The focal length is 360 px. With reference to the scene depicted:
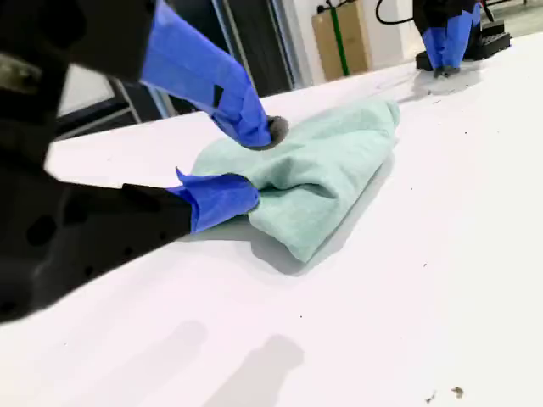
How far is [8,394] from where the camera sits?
0.496 feet

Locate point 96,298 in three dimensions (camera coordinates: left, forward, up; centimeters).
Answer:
(10.5, 20.1, -6.1)

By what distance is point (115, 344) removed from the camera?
0.531ft

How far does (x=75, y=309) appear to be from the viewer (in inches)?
7.74

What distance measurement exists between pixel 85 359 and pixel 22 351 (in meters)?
0.043

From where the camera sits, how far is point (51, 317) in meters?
0.196

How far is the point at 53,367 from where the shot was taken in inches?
6.28

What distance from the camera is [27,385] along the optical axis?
6.04 inches

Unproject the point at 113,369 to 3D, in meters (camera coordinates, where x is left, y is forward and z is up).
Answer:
(0.070, 0.148, -0.076)

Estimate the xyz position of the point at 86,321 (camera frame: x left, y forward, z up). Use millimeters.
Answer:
(100, 183, -68)

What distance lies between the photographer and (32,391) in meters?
0.149

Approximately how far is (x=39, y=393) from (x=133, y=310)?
4.7 cm

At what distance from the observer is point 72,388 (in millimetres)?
145

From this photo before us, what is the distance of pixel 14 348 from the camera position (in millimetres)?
179
